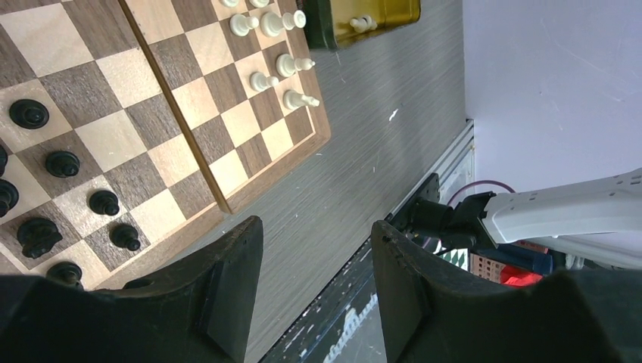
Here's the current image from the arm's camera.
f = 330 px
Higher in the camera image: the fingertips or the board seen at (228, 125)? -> the board seen at (228, 125)
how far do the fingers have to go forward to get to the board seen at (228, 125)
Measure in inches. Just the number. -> 4.8
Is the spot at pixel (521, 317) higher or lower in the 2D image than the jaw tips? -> lower
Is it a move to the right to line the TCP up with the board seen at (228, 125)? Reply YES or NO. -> NO
